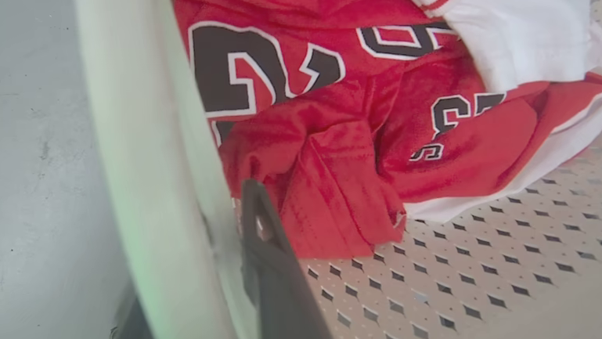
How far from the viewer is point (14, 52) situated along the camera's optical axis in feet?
1.210

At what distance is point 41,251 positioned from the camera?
15.41 inches

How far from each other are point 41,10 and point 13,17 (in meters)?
0.030

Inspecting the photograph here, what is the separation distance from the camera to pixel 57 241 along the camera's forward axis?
391 millimetres

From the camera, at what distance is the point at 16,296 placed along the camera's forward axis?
391 millimetres

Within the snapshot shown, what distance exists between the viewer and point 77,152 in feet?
1.338

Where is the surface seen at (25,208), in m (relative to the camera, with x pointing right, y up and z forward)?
(-0.318, -0.046, 0.397)

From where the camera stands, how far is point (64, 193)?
0.401 m

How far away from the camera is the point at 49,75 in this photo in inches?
15.22

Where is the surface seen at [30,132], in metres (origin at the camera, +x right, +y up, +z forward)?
(-0.305, 0.042, 0.390)

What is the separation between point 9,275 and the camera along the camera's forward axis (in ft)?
1.281

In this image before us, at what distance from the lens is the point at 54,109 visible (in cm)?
39.5

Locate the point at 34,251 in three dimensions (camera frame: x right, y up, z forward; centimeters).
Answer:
(-30.2, -9.5, 39.2)
